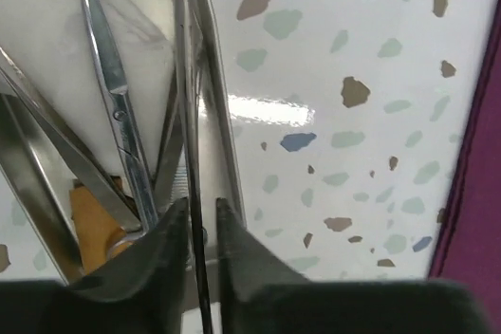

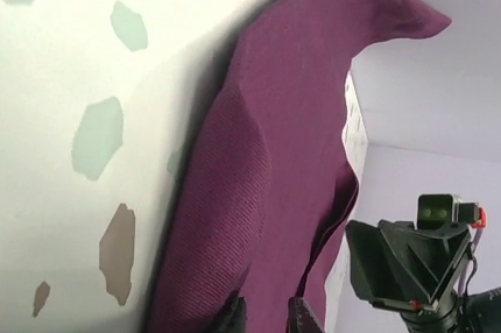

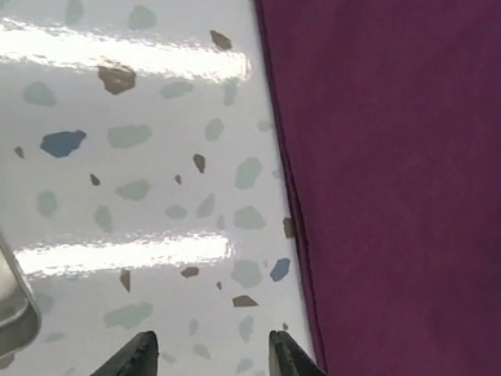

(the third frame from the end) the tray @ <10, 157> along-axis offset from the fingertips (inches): 0.7
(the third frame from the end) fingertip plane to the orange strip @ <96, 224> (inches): 0.4
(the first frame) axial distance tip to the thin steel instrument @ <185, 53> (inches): 2.0
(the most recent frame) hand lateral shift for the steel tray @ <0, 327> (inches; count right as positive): -4.1
